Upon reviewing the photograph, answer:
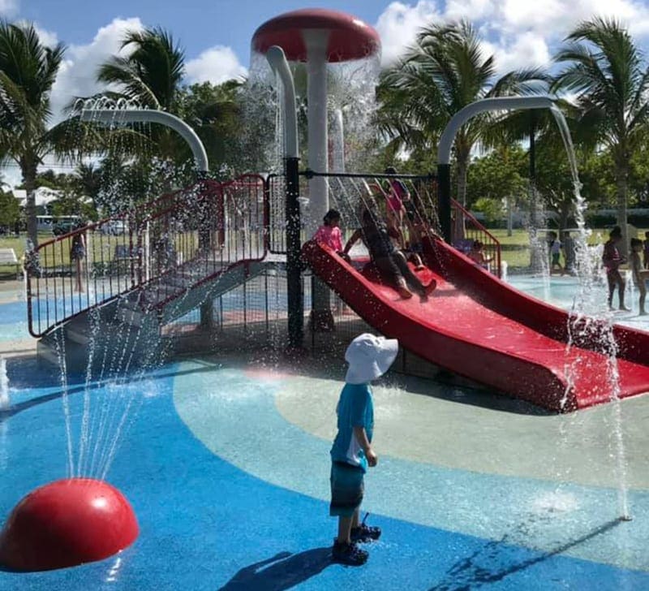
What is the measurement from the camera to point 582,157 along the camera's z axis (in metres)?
26.2

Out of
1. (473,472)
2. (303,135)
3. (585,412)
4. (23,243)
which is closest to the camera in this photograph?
(473,472)

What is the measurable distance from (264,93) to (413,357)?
29.8ft

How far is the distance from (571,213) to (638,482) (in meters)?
36.2

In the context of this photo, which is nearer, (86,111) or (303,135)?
(86,111)

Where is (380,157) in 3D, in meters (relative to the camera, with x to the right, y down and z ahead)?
(2.02, -5.03, 26.53)

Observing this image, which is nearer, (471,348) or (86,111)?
(471,348)

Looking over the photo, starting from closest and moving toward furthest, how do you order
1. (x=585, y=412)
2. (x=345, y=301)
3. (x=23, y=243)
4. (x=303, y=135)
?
(x=585, y=412)
(x=345, y=301)
(x=303, y=135)
(x=23, y=243)

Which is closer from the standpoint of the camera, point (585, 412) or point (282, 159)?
point (585, 412)

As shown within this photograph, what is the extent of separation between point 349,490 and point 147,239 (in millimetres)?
7710

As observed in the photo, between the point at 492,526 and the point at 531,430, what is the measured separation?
2.11 metres

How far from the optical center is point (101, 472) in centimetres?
552

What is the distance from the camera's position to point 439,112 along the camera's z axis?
2181 cm

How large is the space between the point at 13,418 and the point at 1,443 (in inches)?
33.4

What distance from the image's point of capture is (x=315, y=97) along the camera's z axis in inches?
459

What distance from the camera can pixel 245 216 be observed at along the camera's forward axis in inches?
424

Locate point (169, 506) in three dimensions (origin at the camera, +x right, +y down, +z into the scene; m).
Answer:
(-1.03, 1.41, 4.86)

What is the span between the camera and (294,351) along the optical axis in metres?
9.91

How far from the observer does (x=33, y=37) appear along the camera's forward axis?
2100cm

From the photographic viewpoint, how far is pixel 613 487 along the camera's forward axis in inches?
196

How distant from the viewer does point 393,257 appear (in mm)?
9703

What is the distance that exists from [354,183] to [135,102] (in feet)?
39.0

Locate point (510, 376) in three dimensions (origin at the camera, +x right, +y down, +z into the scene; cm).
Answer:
(185, 80, 725)
